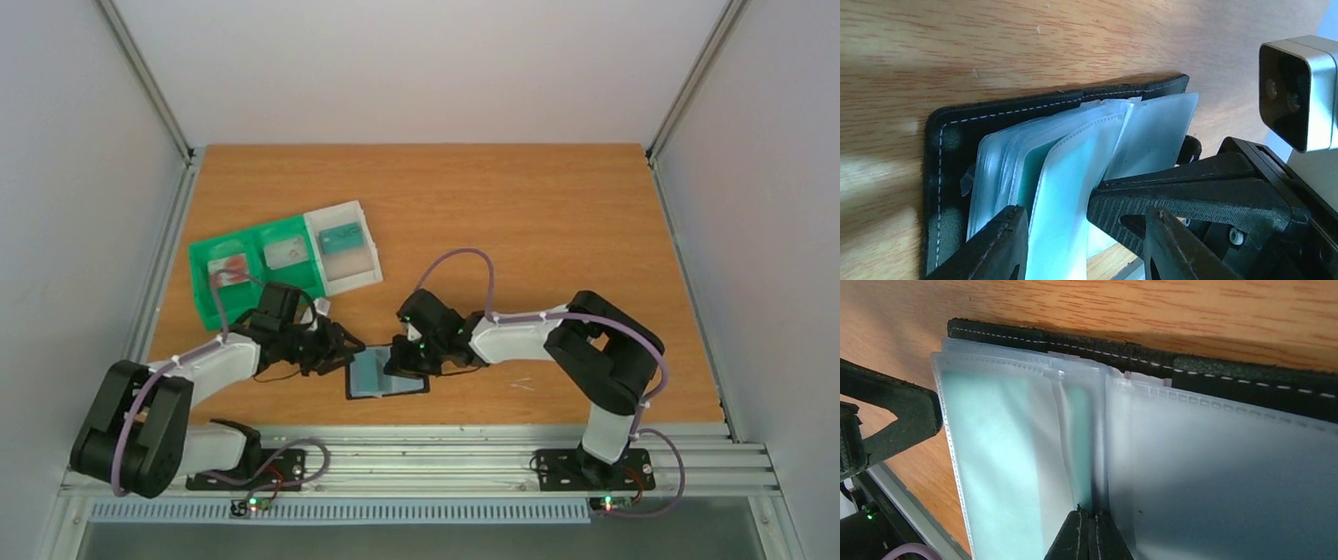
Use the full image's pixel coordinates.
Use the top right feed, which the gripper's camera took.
Left of the end effector or right of it, where's the black wallet at pixel x=941, y=160? Return JSON. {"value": "left"}
How far does the teal credit card at pixel x=1061, y=202 sit from the gripper fingertips (centimetres)? No need to be exact. Return JSON. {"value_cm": 3}
wrist view, how much up or down to line the jaws with the black wallet at pixel x=941, y=160 (centimetres)? No need to be exact. Return JSON. Count up as positive. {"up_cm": 2}
